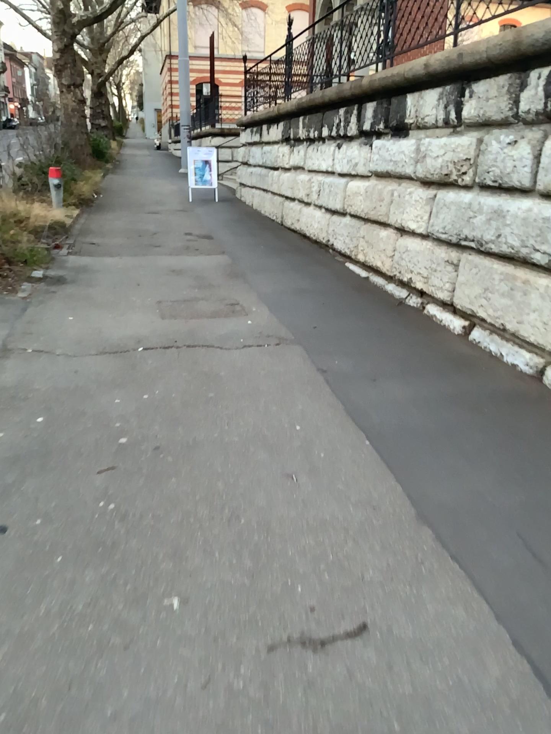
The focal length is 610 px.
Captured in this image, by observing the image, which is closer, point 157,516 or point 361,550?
point 361,550

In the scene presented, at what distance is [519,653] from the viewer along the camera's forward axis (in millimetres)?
1819

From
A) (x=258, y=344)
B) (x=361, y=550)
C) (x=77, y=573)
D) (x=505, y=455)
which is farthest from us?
(x=258, y=344)

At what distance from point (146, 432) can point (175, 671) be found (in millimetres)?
1498

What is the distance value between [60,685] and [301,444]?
1595 mm

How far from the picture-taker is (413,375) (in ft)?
12.7

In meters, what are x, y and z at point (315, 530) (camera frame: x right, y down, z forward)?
(0.16, 0.66, 2.37)

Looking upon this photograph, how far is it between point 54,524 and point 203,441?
0.87 m

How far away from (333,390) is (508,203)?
185cm

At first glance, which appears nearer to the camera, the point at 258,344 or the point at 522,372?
the point at 522,372

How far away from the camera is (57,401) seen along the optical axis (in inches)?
134

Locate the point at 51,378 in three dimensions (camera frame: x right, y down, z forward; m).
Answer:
(-1.34, 0.12, 3.68)

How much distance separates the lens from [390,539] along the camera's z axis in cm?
232

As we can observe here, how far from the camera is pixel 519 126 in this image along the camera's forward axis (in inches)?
163

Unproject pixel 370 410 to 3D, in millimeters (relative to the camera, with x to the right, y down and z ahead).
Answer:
(534, 285, 3408)

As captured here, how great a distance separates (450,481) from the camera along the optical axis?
2713mm

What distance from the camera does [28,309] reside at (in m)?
4.87

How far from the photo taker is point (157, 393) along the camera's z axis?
3539 millimetres

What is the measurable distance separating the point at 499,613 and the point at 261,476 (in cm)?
114

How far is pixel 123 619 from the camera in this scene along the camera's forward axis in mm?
1918

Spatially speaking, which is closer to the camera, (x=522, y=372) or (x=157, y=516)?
(x=157, y=516)

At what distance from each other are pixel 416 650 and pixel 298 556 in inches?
21.6

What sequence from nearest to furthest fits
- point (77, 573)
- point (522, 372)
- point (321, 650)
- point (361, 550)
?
point (321, 650)
point (77, 573)
point (361, 550)
point (522, 372)
